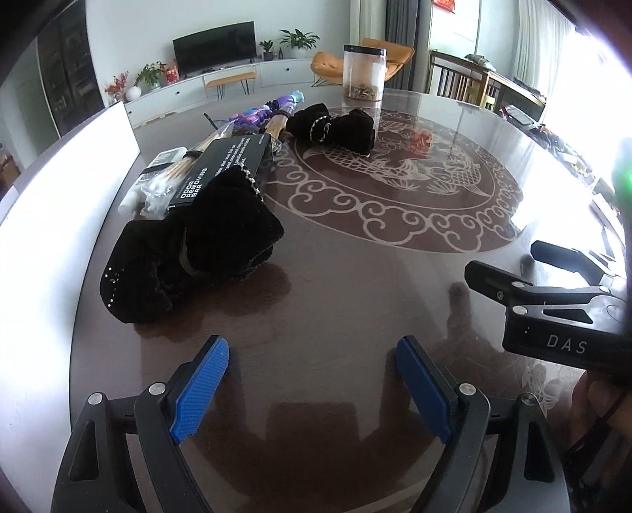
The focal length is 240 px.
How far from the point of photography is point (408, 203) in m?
0.192

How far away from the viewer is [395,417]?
0.331 feet

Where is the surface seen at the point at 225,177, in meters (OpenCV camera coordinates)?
(-0.041, -0.047, 0.107)

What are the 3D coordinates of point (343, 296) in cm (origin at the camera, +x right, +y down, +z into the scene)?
(1.9, 1.3, 14.1)

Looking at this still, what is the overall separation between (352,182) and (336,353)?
152 mm

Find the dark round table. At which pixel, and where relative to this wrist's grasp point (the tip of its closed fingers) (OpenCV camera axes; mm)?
(356,300), offset (27, -19, 10)

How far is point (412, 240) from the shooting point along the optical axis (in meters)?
0.167

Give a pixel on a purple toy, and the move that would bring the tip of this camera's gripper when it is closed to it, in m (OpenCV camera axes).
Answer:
[257,115], offset (-0.069, -0.241, 0.132)

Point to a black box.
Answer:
[221, 166]

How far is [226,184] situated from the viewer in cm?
10.8

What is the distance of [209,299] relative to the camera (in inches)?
5.50

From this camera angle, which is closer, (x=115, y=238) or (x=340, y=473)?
(x=340, y=473)

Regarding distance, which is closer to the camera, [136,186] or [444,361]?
[444,361]

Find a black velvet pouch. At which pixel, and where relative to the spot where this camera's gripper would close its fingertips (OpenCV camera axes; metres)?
(190, 253), offset (-0.062, -0.046, -0.016)

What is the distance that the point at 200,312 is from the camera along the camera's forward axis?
0.135 metres

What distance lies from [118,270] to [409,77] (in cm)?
307.9

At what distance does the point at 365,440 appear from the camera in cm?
9.5

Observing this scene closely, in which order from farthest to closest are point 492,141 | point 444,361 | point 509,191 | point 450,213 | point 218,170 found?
point 492,141
point 509,191
point 450,213
point 218,170
point 444,361

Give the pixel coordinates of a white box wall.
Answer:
(59, 197)

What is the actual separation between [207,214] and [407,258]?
0.128m

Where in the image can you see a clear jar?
(363,73)

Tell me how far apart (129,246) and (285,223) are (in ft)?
0.358

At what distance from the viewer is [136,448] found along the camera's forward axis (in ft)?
0.273
